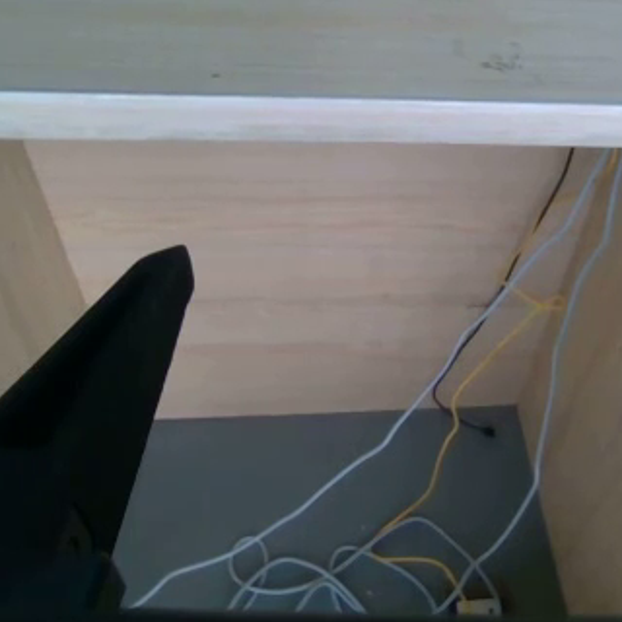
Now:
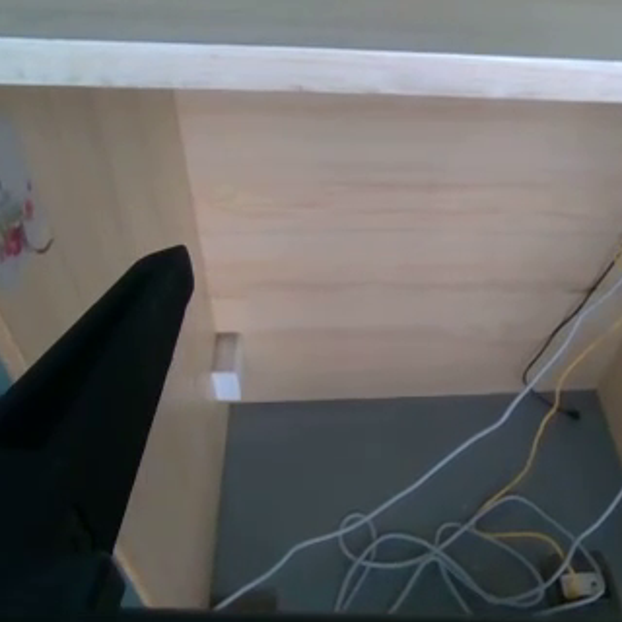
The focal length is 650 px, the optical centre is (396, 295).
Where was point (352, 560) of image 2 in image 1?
[239, 586]
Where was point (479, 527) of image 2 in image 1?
[376, 551]
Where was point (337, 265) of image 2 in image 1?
[213, 281]
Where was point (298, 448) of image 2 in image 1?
[197, 465]
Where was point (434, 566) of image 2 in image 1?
[325, 592]
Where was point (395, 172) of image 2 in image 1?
[254, 186]
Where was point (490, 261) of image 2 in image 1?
[375, 276]
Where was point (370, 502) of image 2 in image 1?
[265, 523]
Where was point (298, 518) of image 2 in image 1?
[189, 538]
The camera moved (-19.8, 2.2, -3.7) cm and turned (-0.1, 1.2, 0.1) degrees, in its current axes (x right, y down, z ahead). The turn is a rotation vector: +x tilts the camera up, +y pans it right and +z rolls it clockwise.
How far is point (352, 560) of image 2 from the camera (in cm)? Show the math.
In image 1: (239, 586)
Lens distortion: small
Without the rotation = (239, 586) rotated by (0.1, -1.2, -0.1) degrees = (225, 586)
Parallax in x = 225 - 352 = -127 px
Pixels from centre = 225 - 396 = -171 px
Depth = (focal length * move right - pixels from centre * move ahead) / parallax = (650 * (-19.8) - (-171) * (-3.7)) / (-127) = (-12870 - 632.7) / (-127) = -13502.7 / (-127) = 106.3 cm
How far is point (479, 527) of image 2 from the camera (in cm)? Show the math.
In image 1: (376, 551)
Lens distortion: small
Without the rotation = (376, 551) rotated by (0.1, -1.2, -0.1) degrees = (363, 550)
Parallax in x = 363 - 479 = -116 px
Pixels from centre = 363 - 396 = -33 px
Depth = (focal length * move right - pixels from centre * move ahead) / parallax = (650 * (-19.8) - (-33) * (-3.7)) / (-116) = (-12870 - 122.1) / (-116) = -12992.1 / (-116) = 112.0 cm
